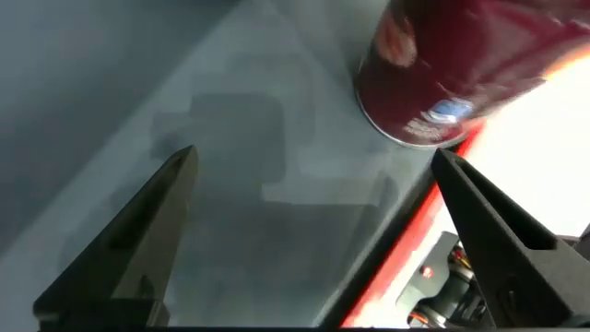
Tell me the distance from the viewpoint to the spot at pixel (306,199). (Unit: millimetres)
159 mm, roughly.
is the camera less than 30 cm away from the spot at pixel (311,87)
Yes.
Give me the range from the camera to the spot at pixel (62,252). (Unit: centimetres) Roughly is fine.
About 15 cm.
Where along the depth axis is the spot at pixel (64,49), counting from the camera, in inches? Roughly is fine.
Depth: 7 in.
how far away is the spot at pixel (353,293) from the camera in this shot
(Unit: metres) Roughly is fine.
Approximately 0.15 m.
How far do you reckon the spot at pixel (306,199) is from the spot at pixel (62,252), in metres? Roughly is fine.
Around 0.13 m, point to point.
